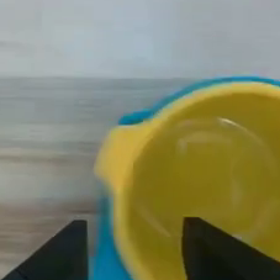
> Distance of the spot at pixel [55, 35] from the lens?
About 7.0 inches.
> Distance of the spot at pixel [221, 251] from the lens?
About 3.3 inches.
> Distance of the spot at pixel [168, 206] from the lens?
About 7.0 inches.
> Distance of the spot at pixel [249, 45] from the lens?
About 7.2 inches.
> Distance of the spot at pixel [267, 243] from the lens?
About 6.6 inches.
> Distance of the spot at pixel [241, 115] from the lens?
About 6.4 inches.
